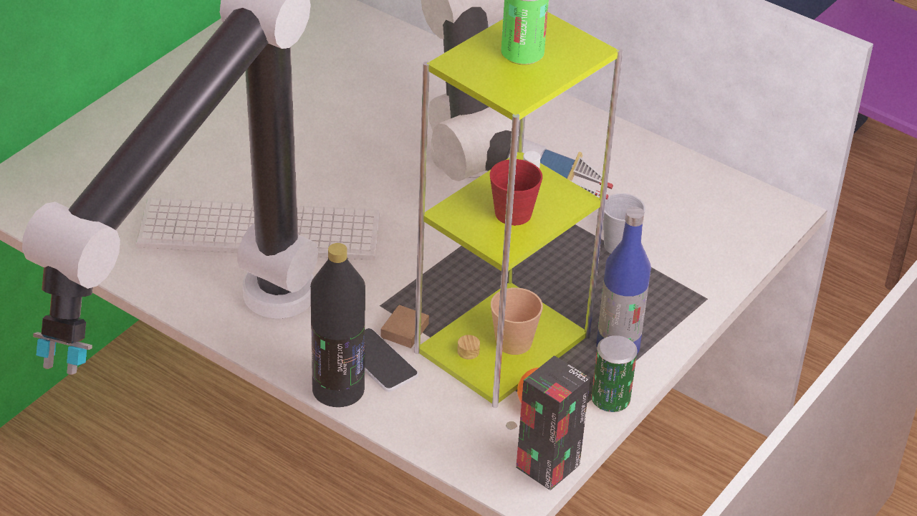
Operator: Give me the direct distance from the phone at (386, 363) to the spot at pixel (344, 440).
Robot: 0.78 metres
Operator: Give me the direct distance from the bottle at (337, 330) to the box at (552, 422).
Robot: 0.38 metres
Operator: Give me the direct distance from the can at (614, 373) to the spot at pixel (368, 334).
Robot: 0.45 metres
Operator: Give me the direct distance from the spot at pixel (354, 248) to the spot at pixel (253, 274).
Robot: 0.22 metres
